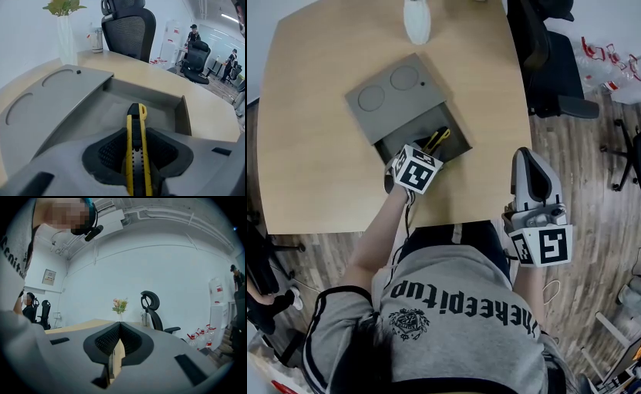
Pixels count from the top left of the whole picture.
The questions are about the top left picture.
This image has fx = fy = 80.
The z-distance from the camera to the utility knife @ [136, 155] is 8.4 cm.
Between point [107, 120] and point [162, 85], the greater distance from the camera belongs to point [162, 85].
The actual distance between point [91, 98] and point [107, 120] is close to 5.9 cm.
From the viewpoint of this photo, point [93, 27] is 37.9 cm away.
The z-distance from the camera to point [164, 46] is 121.5 cm.
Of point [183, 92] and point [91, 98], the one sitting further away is point [183, 92].
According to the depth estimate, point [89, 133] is 11.7 cm from the camera.
